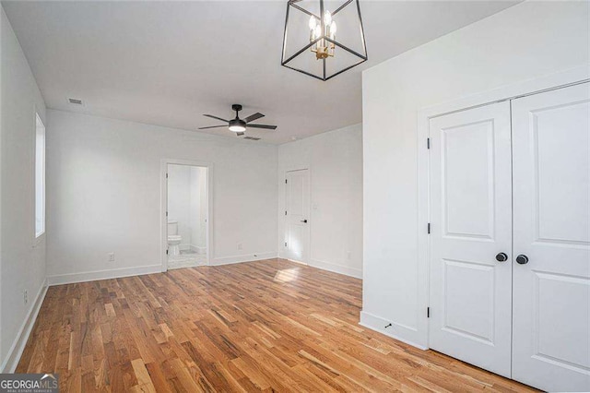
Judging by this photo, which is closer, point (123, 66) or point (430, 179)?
point (430, 179)

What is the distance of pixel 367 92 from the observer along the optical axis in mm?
3264

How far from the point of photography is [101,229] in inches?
201

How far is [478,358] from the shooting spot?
2381 mm

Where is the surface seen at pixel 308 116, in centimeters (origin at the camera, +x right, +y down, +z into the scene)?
(23, -136, 504)

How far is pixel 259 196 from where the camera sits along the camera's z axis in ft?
23.2

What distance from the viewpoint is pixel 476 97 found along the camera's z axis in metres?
2.43

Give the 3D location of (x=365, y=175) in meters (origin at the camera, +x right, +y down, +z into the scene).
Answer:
(0.78, -0.23, 3.27)

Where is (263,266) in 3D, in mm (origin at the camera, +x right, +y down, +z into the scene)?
(-678, 1485, 6289)

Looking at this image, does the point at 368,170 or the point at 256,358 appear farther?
the point at 368,170

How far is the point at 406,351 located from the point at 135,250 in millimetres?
4830

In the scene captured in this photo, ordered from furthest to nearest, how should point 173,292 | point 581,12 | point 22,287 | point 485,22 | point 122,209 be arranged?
point 122,209, point 173,292, point 22,287, point 485,22, point 581,12

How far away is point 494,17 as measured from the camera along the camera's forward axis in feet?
7.60

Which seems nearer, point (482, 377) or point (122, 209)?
point (482, 377)

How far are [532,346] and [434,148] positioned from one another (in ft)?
5.52

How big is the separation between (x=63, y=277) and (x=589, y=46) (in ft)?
22.2

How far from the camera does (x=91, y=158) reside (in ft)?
16.6

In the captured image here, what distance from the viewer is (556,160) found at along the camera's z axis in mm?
2053

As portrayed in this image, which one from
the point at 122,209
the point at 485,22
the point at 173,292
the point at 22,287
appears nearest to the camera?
the point at 485,22

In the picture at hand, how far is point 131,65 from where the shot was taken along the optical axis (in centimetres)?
317

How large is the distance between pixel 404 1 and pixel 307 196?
4.63 metres

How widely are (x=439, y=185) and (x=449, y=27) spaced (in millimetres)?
1345

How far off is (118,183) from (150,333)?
3.25m
